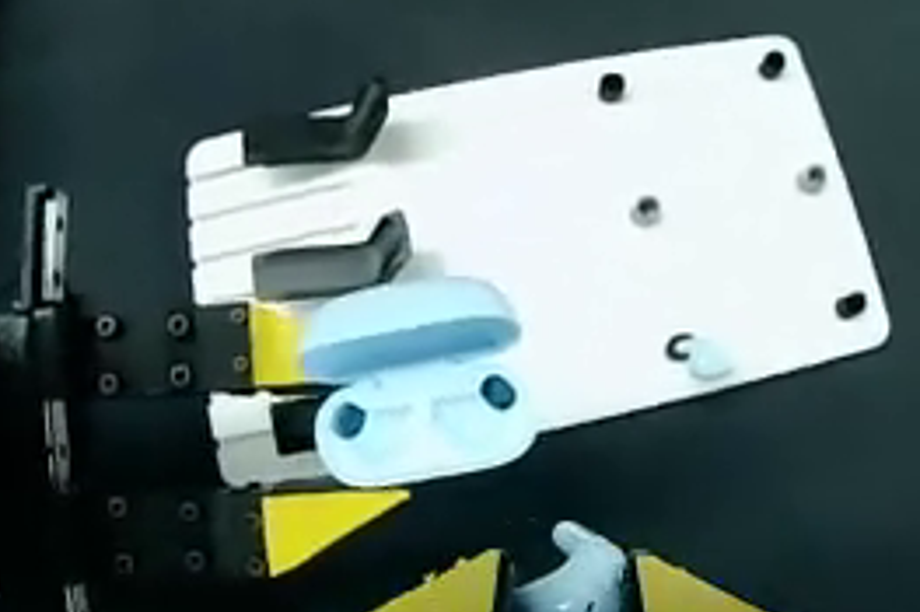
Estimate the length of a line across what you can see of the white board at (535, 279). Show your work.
Physical size ≈ 15.7 cm
Edges: (495, 77), (565, 423)
Size in pixels = √((565 − 495)² + (423 − 77)²) = 353 px
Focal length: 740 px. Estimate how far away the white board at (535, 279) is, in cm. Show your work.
Depth = focal length × physical size ÷ size in pixels = 740 × 15.7 ÷ 353 = 32.9 cm
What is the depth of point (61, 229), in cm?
16.4
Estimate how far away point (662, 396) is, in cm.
29.9
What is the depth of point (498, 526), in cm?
28.9
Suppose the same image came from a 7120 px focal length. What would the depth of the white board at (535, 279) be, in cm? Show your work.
Depth = focal length × physical size ÷ size in pixels = 7120 × 15.7 ÷ 353 = 316.7 cm
